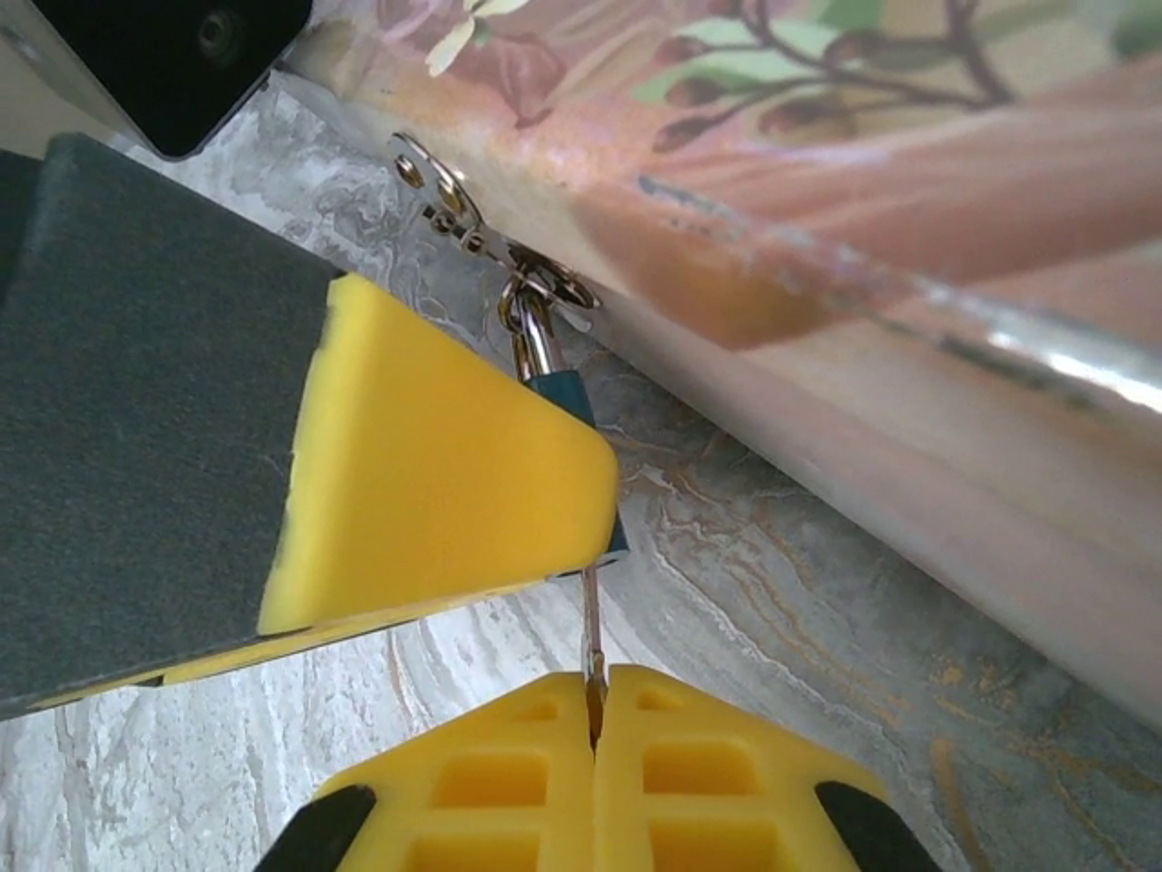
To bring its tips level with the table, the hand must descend 0.06 m.
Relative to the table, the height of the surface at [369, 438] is 0.10 m.
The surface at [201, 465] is 0.11 m above the table.
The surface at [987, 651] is 0.00 m above the table.
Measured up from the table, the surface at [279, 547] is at 0.10 m.
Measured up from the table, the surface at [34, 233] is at 0.12 m.
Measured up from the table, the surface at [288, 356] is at 0.11 m.
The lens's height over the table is 0.14 m.
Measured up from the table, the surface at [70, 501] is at 0.12 m.
